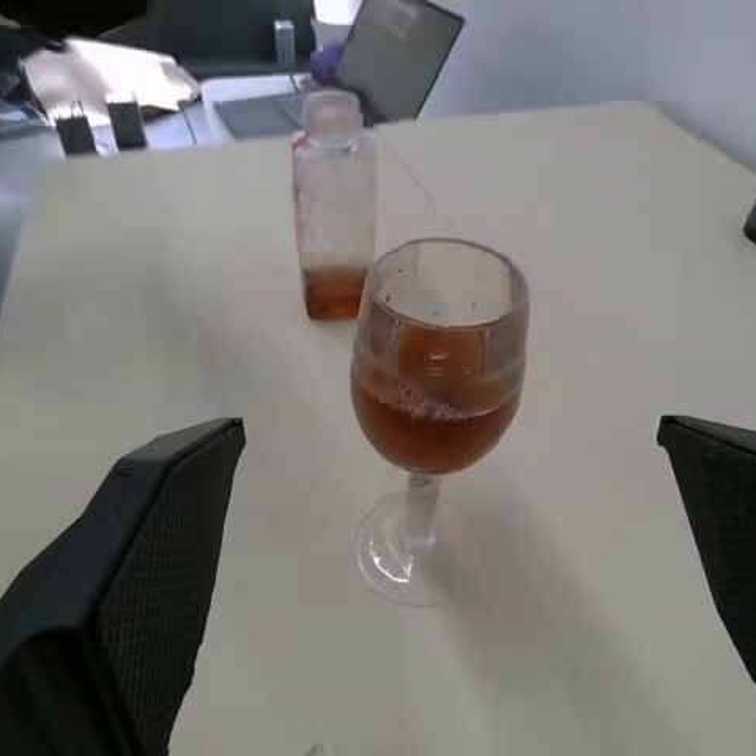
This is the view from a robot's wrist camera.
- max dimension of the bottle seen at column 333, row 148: 6.3 inches.
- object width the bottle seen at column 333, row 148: 2.1 inches.
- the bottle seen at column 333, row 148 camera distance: 15.4 inches.
